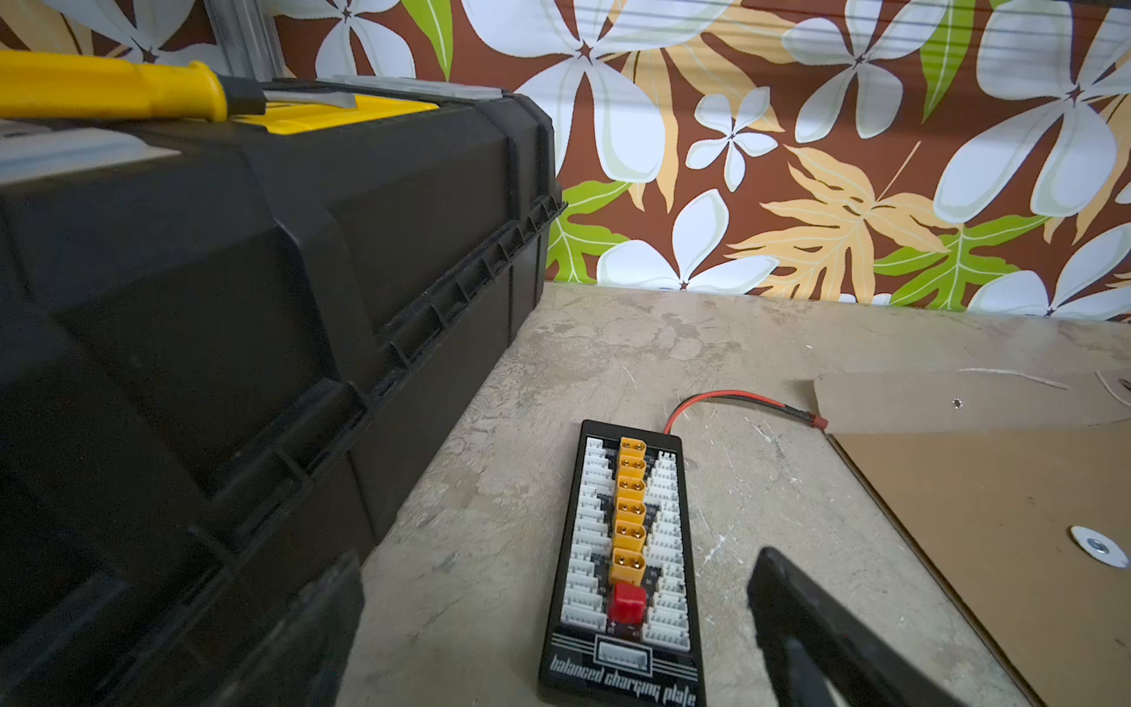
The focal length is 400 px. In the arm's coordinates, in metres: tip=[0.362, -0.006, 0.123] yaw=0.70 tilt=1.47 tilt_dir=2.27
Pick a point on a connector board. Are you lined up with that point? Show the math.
Connector board: pixel (622, 654)
Going straight down, the gripper lands: below the picture
Error right in the picture ≈ 0.031 m
Error up in the picture ≈ 0.022 m
Picture right, in the arm's axes = (cos(yaw), sin(yaw)) = (cos(0.70), sin(0.70)) = (0.765, 0.644)
Picture up, in the arm's axes = (-sin(yaw), cos(yaw)) = (-0.644, 0.765)
Move = error right × picture right + error up × picture up = 0.031 × (0.765, 0.644) + 0.022 × (-0.644, 0.765) = (0.010, 0.037) m
New position = tip + move = (0.362, -0.006) + (0.010, 0.037) = (0.372, 0.031) m
Distance to move = √(0.010² + 0.037²) = 0.038 m
Lined up (within 0.02 m)? 0.038 ≥ 0.02, so no
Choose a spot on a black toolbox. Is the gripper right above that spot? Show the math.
Black toolbox: pixel (268, 303)
Going straight down, the gripper lands: below the picture
Error right in the picture ≈ -0.088 m
Error up in the picture ≈ 0.049 m
Picture right, in the arm's axes = (cos(yaw), sin(yaw)) = (cos(0.70), sin(0.70)) = (0.765, 0.644)
Picture up, in the arm's axes = (-sin(yaw), cos(yaw)) = (-0.644, 0.765)
Move = error right × picture right + error up × picture up = -0.088 × (0.765, 0.644) + 0.049 × (-0.644, 0.765) = (-0.099, -0.019) m
New position = tip + move = (0.362, -0.006) + (-0.099, -0.019) = (0.263, -0.025) m
Distance to move = √((-0.099)² + (-0.019)²) = 0.101 m
Lined up (within 0.02 m)? 0.101 ≥ 0.02, so no
